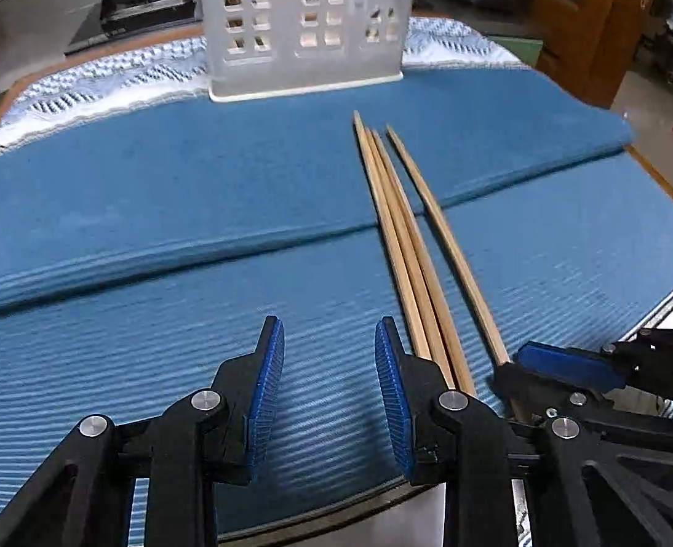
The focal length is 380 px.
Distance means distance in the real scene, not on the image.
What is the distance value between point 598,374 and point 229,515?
0.570 ft

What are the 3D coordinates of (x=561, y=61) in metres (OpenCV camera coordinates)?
(0.619, -0.551, 0.773)

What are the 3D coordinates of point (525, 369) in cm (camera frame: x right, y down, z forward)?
(8.7, 4.6, 15.7)

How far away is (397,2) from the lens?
27.1 cm

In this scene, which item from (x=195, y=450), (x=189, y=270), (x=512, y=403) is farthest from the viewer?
(x=189, y=270)

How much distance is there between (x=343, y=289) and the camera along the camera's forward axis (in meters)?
0.20

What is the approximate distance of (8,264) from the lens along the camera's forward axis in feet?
0.55

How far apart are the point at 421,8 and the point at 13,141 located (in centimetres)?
75.5

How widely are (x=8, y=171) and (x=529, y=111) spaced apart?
507 millimetres

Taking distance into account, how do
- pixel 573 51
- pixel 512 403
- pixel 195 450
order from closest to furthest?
pixel 195 450, pixel 512 403, pixel 573 51

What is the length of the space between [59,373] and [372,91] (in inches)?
13.08

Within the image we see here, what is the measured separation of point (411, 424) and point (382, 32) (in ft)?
1.08

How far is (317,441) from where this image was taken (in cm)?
15.7

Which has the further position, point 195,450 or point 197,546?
point 195,450

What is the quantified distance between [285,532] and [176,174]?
8.80 inches

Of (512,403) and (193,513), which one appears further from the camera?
(512,403)

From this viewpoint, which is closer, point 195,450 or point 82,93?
point 195,450

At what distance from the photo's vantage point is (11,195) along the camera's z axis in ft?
0.70

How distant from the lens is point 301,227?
0.22 m

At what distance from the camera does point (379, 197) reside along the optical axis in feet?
0.75

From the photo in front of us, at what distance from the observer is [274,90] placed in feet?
0.99

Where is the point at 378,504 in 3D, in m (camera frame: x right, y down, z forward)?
(0.018, 0.100, 0.141)

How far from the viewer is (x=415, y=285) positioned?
19.5cm
